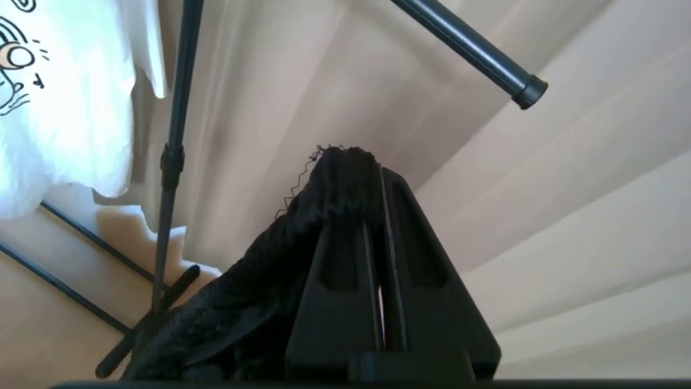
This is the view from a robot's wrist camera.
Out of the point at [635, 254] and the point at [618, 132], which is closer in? The point at [618, 132].
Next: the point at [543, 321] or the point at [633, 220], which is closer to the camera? The point at [633, 220].
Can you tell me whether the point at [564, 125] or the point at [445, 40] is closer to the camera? The point at [445, 40].
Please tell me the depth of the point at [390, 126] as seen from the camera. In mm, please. About 594 mm.
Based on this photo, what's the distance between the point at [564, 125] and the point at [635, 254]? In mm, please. About 244 mm.
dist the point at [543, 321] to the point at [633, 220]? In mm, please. About 300 mm.
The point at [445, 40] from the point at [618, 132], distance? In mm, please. About 320 mm.
